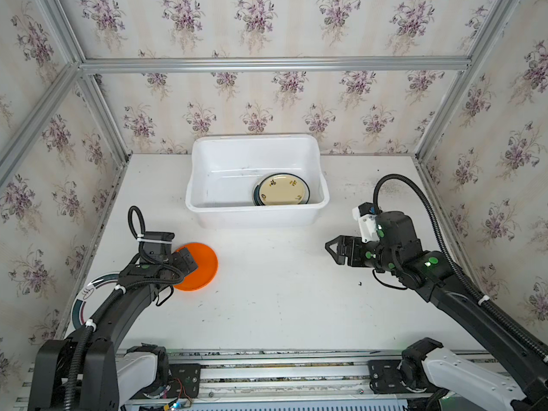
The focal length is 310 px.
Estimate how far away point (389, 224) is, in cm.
60.9
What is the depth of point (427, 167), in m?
1.278
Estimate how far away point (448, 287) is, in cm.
52.2
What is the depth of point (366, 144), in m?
1.268
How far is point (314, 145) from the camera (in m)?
1.088
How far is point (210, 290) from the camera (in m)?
0.889
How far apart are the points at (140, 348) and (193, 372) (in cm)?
14.9
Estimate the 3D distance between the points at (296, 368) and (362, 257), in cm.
32.8
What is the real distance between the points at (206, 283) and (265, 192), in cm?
35.5
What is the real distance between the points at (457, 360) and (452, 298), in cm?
18.1
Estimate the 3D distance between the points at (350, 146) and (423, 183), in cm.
30.8
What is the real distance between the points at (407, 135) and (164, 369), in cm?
112.9
